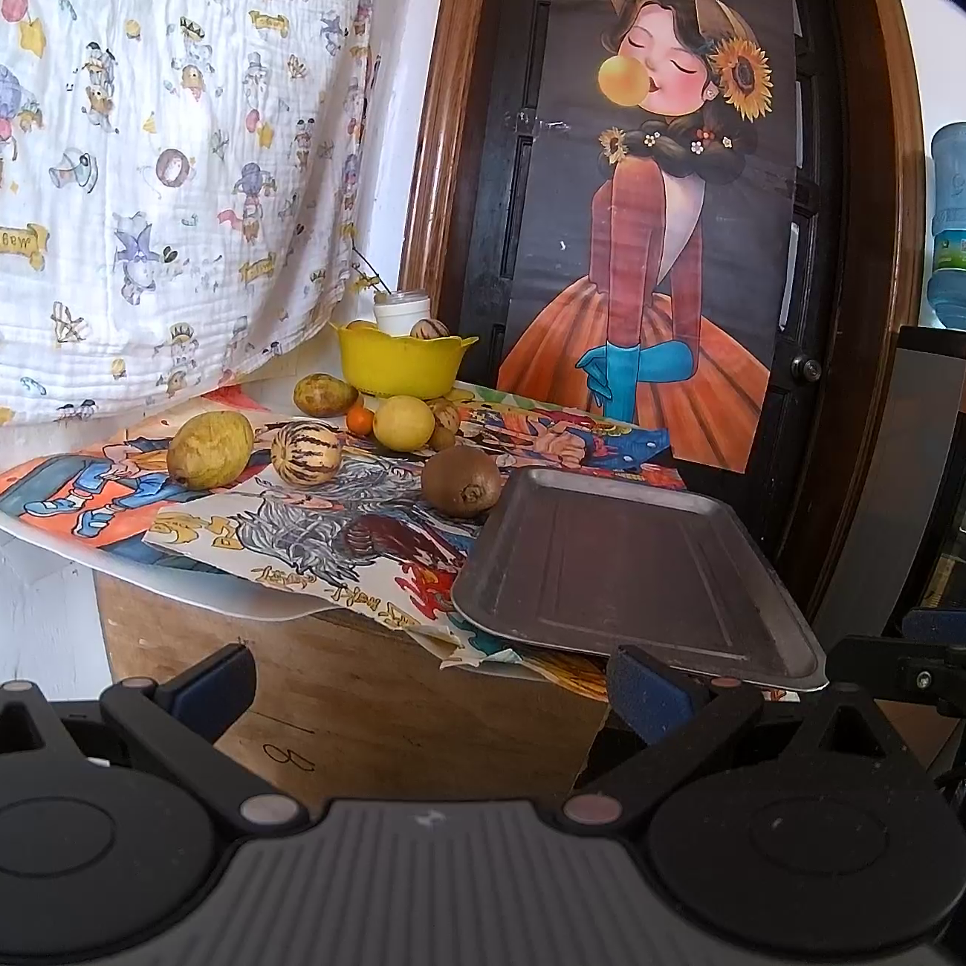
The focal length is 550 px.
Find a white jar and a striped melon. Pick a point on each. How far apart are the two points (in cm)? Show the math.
White jar: at (395, 310), depth ≈ 73.2 cm
Striped melon: at (305, 451), depth ≈ 37.7 cm
Gap in the image plane ≈ 24.4 cm
Depth gap = 73.2 - 37.7 = 35.5 cm
Total distance = √(gap in the image plane² + depth gap²) = √(24.4² + 35.5²) = 43.1 cm
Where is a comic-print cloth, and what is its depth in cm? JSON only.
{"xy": [85, 209], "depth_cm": 28.6}
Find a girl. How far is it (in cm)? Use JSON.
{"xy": [618, 340], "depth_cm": 105.9}
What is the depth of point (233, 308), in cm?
49.7
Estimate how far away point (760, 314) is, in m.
0.978
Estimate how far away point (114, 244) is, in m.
0.323
